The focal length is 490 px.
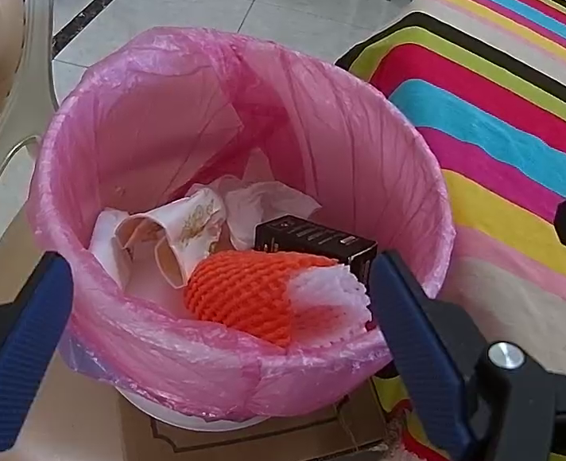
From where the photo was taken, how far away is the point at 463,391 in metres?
0.080

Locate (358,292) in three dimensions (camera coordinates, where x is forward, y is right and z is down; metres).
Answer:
(0.256, 0.040, 0.033)

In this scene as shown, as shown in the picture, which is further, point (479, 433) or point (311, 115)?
point (311, 115)

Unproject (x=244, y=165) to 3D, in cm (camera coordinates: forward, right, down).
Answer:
(41.6, -3.3, -5.6)

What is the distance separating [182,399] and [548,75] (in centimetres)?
53.1

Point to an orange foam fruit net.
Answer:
[249,294]

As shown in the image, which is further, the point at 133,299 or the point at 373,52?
the point at 373,52

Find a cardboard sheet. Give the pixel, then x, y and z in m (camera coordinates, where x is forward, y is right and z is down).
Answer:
(249, 445), at (0.384, -0.023, 0.182)

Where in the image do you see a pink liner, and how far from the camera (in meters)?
(145, 119), 0.334 meters

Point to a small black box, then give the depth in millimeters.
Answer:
(315, 240), 351 millimeters

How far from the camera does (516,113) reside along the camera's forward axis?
0.431 meters

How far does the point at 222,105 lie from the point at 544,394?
318mm

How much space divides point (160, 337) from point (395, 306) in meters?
0.117

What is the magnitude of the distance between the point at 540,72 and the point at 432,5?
16.5 cm

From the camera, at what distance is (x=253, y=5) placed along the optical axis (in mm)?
2052

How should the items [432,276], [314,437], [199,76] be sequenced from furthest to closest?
[314,437] → [199,76] → [432,276]

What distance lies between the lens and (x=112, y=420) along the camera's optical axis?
1.469 ft

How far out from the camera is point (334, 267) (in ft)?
0.840

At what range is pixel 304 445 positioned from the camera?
1.296 ft

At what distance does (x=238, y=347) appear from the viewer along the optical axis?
201 mm

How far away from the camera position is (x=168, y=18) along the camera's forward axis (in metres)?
1.843
